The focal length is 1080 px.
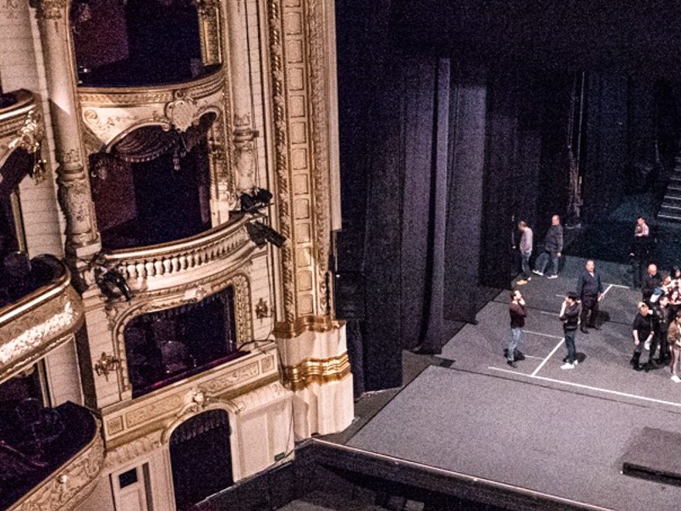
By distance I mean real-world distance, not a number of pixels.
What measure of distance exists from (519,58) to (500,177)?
494cm

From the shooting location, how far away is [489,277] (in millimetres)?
21005

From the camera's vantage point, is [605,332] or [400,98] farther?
[605,332]

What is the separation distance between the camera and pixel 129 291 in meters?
14.3

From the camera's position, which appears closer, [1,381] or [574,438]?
[1,381]

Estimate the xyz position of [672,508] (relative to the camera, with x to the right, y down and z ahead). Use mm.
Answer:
(4557, 3459, 14231)

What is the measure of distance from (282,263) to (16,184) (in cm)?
447

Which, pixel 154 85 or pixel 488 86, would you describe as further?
pixel 488 86

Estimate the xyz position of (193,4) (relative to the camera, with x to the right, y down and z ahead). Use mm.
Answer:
(-1935, -3352, 15176)

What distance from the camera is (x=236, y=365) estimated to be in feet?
52.6

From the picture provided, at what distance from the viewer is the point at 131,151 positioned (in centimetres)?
1463

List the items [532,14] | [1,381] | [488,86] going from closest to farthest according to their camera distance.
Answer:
1. [1,381]
2. [532,14]
3. [488,86]

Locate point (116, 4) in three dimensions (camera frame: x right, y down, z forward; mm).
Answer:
(-2973, -3354, 15325)

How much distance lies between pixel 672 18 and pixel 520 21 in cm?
214

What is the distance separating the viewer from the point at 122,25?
51.1 feet

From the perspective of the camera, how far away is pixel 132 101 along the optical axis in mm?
13858

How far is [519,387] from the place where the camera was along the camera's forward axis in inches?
697

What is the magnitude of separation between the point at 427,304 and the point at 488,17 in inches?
213

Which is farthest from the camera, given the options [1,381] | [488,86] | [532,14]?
[488,86]

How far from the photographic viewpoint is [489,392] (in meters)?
17.6

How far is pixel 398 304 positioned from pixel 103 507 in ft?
18.1

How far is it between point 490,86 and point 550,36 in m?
4.25

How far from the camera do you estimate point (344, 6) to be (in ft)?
53.3
